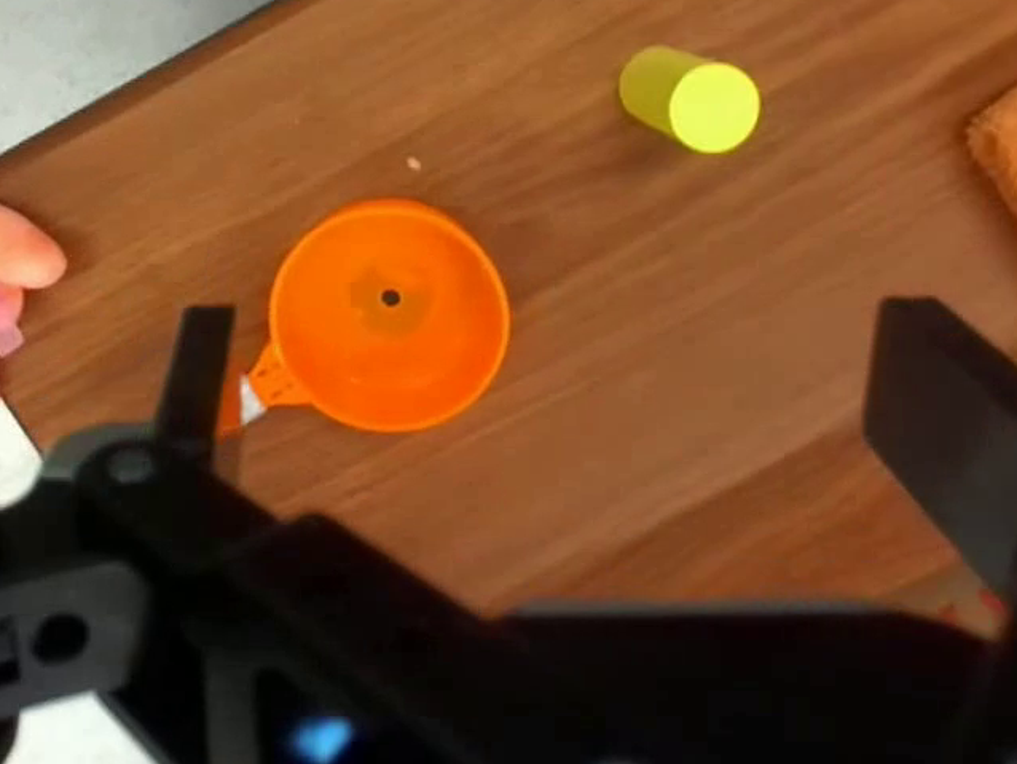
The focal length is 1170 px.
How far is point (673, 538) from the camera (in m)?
0.49
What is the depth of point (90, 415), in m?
0.47
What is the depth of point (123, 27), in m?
1.25
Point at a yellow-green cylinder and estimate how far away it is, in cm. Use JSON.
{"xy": [687, 93], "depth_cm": 39.3}
